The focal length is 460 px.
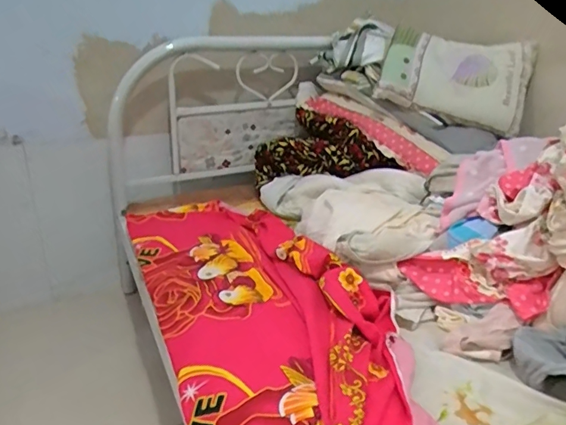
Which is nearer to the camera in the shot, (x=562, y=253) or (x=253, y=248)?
(x=562, y=253)

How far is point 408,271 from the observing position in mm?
1087

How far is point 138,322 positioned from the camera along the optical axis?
6.222 feet

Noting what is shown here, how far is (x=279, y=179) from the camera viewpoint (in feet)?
5.623

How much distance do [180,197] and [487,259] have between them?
1.178 m

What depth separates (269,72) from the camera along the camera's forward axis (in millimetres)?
1694

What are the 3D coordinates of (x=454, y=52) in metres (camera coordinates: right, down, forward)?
(0.536, -0.500, 1.457)

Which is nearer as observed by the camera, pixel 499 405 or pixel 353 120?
pixel 499 405

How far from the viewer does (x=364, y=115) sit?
158.3 cm

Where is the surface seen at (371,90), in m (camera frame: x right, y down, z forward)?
(0.292, -0.404, 1.542)

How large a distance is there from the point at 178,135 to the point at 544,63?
120.8cm

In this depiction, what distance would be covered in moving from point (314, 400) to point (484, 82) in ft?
3.734

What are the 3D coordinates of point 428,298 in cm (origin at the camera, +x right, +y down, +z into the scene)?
(33.3, 19.7, 106.7)

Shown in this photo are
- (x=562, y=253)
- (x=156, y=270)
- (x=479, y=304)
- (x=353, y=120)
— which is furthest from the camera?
(x=353, y=120)

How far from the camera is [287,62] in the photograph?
1.680 metres

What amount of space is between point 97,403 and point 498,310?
158.7 centimetres

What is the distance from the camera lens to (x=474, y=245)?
1032mm

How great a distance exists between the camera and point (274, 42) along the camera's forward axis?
1.564 m

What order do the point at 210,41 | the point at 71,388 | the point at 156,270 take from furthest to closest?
the point at 71,388, the point at 210,41, the point at 156,270

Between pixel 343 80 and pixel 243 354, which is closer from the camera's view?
pixel 243 354

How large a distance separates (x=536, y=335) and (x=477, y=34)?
3.581ft

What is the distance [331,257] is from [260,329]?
23.8cm

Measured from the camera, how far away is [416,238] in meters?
1.099
